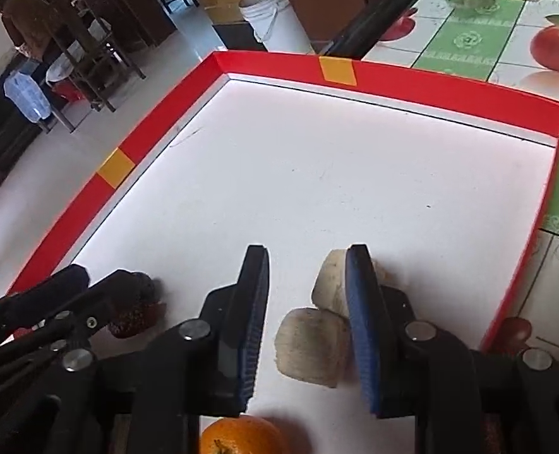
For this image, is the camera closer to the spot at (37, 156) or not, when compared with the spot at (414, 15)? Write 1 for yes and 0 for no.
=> 0
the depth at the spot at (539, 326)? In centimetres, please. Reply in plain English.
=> The range from the camera to the spot at (539, 326) is 12.0 cm.
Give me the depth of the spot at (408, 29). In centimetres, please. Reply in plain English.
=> The distance between the lens and the spot at (408, 29) is 26.1 cm.
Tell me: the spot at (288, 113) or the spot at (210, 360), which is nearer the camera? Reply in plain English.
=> From the camera's viewpoint, the closer of the spot at (288, 113) and the spot at (210, 360) is the spot at (210, 360).
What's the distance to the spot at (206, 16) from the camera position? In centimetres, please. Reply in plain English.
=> Measured from the camera, the spot at (206, 16) is 301.4 cm away.
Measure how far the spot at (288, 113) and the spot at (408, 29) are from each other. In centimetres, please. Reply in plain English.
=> distance from the spot at (288, 113) to the spot at (408, 29) is roughly 12.3 cm
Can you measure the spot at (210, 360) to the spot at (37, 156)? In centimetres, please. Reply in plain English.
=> In the real scene, the spot at (210, 360) and the spot at (37, 156) are separated by 387.3 cm, point to point.
